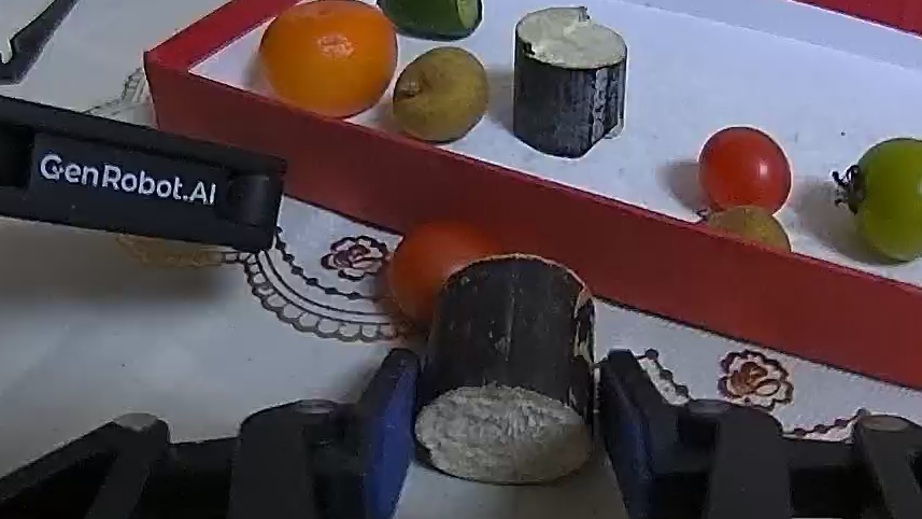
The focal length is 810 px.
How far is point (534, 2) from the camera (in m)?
0.34
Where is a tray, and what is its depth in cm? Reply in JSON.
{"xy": [826, 59], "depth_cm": 30.7}
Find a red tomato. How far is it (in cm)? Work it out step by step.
Pixel: (742, 166)
Edges: (698, 166), (789, 171)
Size in pixels = √((789 − 698)² + (171 − 166)²) = 91 px
True size ≈ 2.5 cm
Depth = focal length × true size ÷ size in pixels = 810 × 2.5 ÷ 91 = 22.3 cm
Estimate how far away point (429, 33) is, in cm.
30.5
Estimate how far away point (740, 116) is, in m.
0.27
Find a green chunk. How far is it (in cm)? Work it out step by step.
Pixel: (431, 1)
Edges: (378, 0), (481, 0)
Size in pixels = 481 − 378 = 103 px
True size ≈ 4.0 cm
Depth = focal length × true size ÷ size in pixels = 810 × 4.0 ÷ 103 = 31.5 cm
